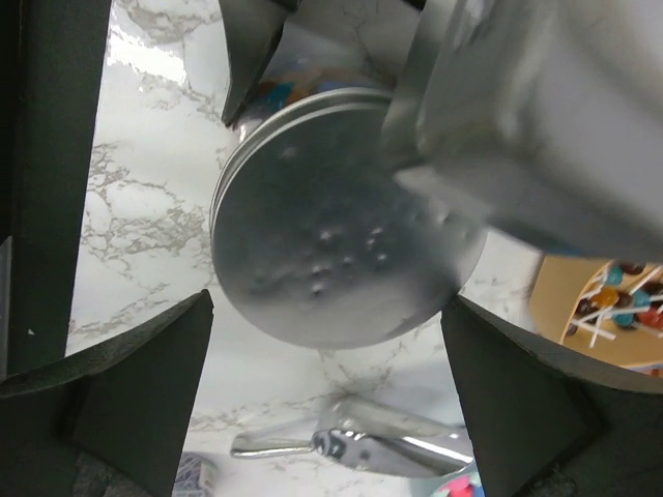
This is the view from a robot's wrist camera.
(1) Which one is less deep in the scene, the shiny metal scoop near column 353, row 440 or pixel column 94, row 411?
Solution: Should be pixel column 94, row 411.
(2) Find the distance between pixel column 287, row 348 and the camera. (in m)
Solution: Somewhere near 0.275 meters.
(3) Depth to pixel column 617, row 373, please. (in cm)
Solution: It's about 7.6 centimeters away.
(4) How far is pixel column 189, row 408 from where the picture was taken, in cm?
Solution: 12.5 centimeters or so.
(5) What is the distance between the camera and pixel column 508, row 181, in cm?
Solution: Looks like 4.2 centimeters.
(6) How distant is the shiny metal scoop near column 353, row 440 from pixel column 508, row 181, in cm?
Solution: The distance is about 28.5 centimeters.
